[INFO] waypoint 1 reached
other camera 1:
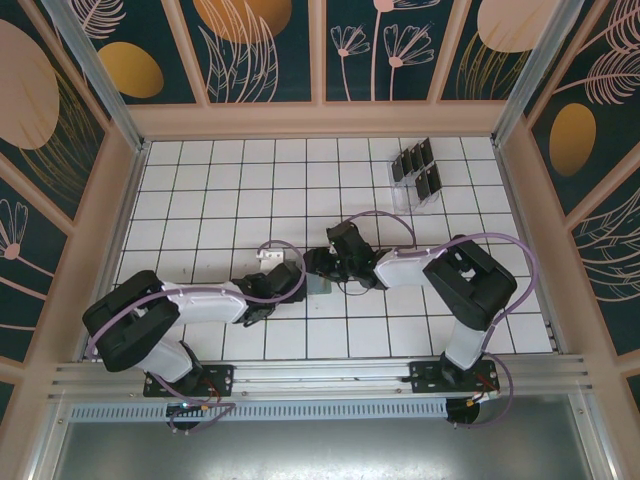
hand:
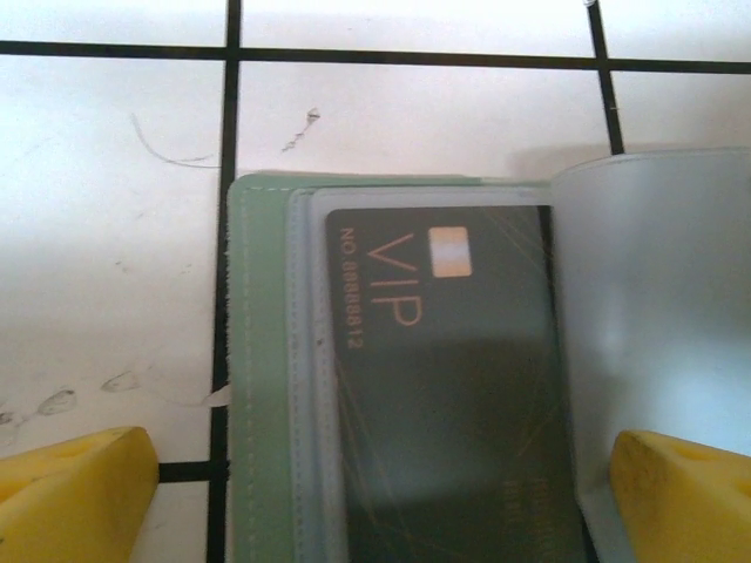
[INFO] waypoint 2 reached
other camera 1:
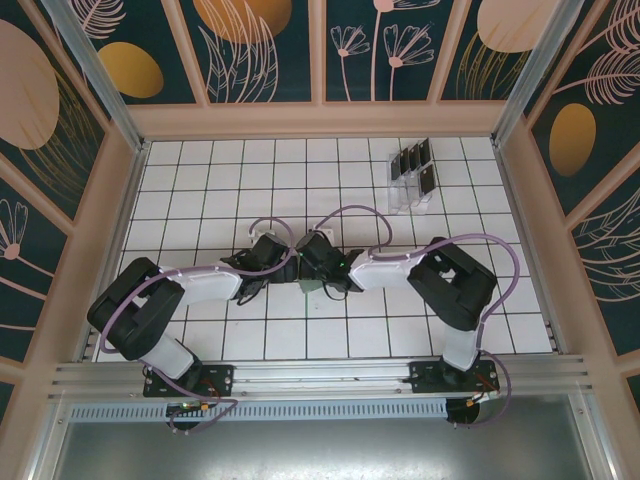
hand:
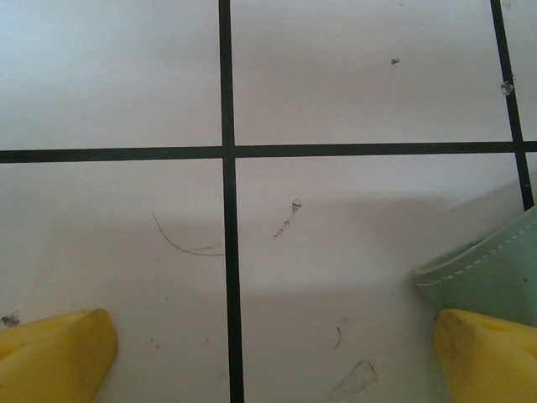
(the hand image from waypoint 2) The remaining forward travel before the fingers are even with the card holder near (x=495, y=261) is 7 mm.
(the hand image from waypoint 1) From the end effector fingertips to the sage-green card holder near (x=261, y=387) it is 28 mm.
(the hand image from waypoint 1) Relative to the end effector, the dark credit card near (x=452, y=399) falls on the right.
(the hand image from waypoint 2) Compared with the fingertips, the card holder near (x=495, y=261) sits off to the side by 63 mm to the right.
